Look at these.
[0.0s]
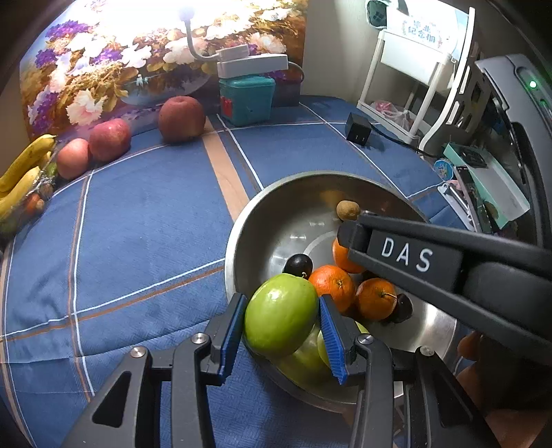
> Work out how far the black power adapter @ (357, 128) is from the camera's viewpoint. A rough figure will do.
Somewhere near 31 cm.
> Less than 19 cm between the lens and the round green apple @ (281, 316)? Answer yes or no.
yes
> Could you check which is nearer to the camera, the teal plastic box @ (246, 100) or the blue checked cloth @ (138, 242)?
It's the blue checked cloth.
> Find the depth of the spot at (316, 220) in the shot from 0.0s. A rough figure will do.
Somewhere near 22 cm.
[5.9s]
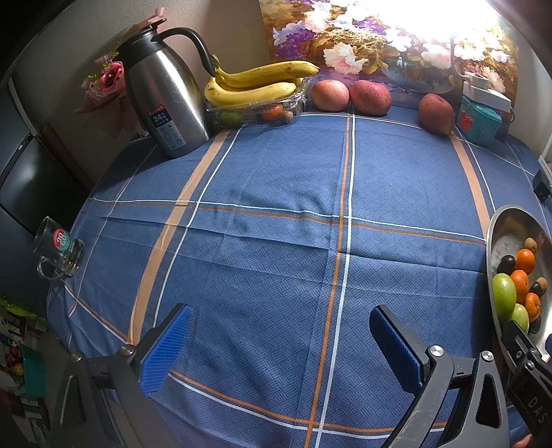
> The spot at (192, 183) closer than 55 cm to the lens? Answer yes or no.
yes
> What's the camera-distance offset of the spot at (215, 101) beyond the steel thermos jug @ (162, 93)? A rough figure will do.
Close to 6 cm.
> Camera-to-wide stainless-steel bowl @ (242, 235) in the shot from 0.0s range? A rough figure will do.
Its depth is about 16 cm.
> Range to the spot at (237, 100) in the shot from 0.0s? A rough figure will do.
The depth is 27 cm.
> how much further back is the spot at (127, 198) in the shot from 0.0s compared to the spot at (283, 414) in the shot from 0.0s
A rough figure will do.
Roughly 9 cm.
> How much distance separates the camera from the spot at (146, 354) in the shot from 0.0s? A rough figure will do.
6 cm, roughly.
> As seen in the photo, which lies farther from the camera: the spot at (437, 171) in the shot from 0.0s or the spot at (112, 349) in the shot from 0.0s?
The spot at (437, 171) in the shot from 0.0s is deeper.
